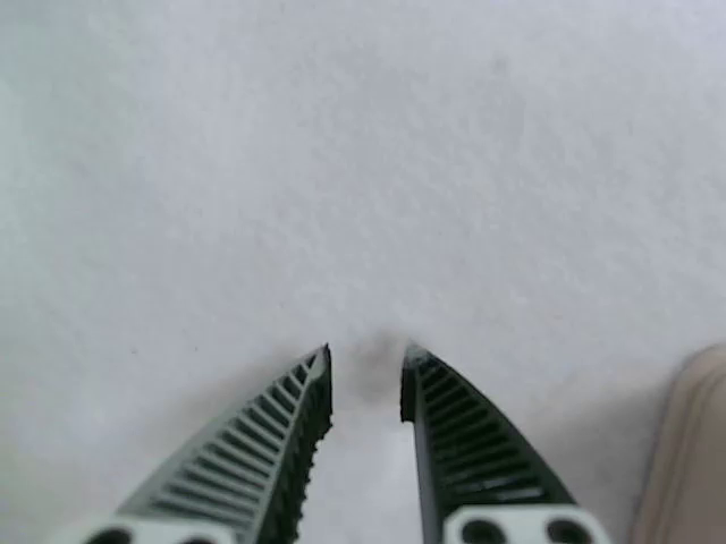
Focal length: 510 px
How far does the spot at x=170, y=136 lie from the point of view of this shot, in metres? Roughly 0.130 m.
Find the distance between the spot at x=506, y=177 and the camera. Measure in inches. Roughly 5.0 in.
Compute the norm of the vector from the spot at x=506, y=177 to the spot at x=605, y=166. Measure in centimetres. Roughly 2.4 cm.
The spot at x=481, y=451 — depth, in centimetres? Roughly 9.4 cm.
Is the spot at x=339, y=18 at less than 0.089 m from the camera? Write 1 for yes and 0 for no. 0
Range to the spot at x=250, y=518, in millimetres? Roughly 80 mm.
